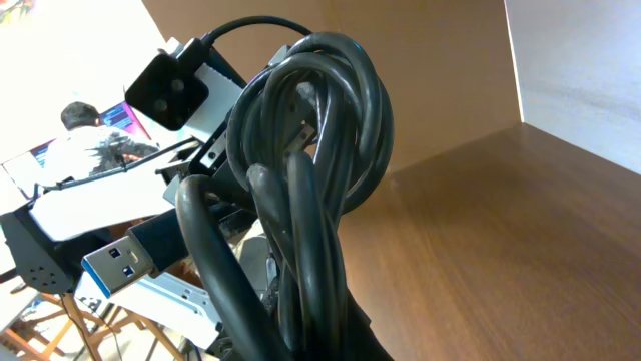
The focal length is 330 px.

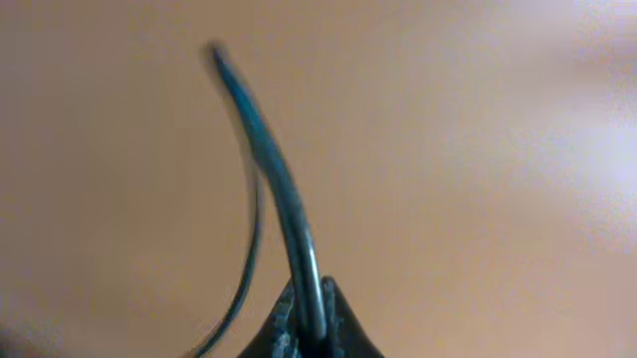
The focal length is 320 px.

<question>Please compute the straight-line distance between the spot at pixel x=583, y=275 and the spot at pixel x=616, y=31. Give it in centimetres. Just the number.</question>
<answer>24.2</answer>
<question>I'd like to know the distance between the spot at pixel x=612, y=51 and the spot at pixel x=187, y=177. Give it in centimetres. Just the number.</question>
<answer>38.6</answer>
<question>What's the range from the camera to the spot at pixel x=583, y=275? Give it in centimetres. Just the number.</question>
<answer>34.2</answer>
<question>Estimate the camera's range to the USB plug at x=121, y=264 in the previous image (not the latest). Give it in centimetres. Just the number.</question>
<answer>25.8</answer>
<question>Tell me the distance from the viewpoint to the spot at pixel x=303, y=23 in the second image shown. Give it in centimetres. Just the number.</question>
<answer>26.2</answer>
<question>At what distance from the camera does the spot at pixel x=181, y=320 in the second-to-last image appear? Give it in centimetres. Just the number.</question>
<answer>46.0</answer>
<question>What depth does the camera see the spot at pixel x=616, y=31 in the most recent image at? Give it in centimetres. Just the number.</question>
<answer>26.3</answer>
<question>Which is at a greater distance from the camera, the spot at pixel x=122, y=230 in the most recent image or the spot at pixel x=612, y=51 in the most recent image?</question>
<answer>spot at pixel x=122, y=230 in the most recent image</answer>
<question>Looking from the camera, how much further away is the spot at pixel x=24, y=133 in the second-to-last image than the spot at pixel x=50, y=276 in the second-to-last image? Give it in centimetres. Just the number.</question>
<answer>250.0</answer>
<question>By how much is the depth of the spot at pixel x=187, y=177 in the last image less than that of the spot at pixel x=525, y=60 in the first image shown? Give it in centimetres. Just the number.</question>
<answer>53.9</answer>
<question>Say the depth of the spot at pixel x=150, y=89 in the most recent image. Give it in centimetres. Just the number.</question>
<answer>27.9</answer>
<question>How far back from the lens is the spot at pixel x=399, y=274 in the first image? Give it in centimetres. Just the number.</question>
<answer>65.8</answer>
